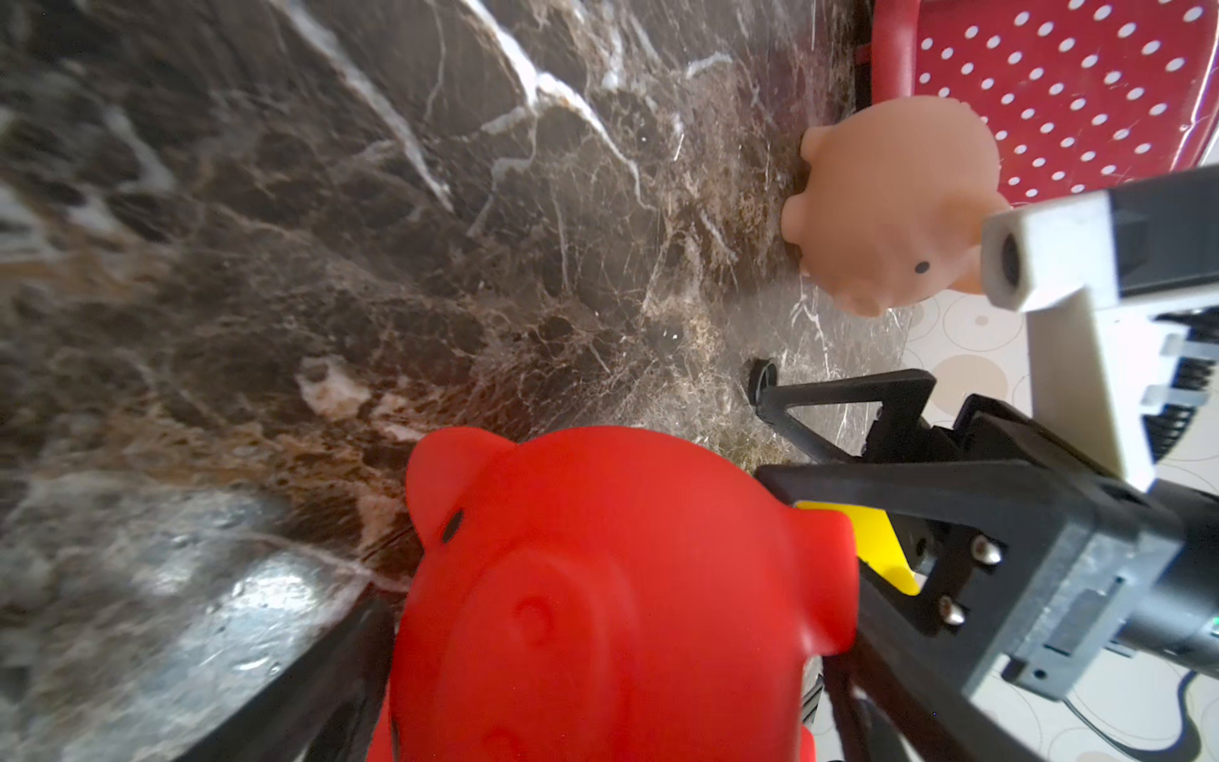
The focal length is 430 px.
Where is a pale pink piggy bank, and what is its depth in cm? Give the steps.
Position in the image: (882, 223)
Opposite edges: (870, 107), (914, 302)
Size in pixels = sqrt((914 - 870)**2 + (302 - 107)**2) = 200 px
Actual size ~ 11.1 cm
Depth = focal length * actual size / size in pixels = 430 * 11.1 / 200 = 23.9 cm
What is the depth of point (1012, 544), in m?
0.113
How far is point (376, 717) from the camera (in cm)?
8.8
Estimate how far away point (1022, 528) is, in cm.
11.2
